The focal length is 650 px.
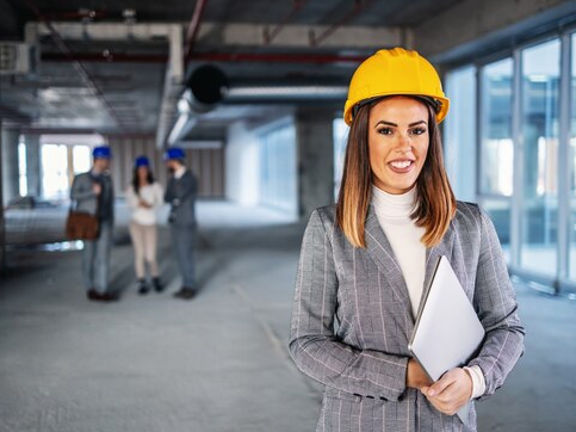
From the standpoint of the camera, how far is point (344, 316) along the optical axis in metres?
1.42

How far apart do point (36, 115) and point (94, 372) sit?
2131cm

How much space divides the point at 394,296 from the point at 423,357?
172 millimetres

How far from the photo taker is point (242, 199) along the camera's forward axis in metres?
29.3

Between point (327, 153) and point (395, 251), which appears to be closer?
point (395, 251)

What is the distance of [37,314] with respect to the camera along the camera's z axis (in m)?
6.85

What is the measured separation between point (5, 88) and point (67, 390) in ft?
48.9

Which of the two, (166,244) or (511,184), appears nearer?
(511,184)

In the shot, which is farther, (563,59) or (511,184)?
(511,184)

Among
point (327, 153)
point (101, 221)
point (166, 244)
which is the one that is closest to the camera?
point (101, 221)

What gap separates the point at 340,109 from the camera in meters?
17.8

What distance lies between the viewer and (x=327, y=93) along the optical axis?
12077 millimetres

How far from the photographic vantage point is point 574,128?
7.58 metres

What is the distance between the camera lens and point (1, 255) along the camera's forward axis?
30.4ft

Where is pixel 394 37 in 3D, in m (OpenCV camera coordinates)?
(1.75, -2.94, 10.80)

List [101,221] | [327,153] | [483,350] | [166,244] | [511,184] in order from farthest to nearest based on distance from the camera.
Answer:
[327,153]
[166,244]
[511,184]
[101,221]
[483,350]

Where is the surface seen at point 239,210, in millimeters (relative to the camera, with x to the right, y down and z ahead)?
(-1779, -194, 23817)

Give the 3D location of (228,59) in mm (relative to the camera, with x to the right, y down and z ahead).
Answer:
(-981, -2582, 10803)

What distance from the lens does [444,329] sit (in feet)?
4.21

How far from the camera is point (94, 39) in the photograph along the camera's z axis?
9.75 m

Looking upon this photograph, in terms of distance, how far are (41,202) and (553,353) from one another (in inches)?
894

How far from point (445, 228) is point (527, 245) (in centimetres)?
825

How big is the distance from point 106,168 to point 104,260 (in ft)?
3.68
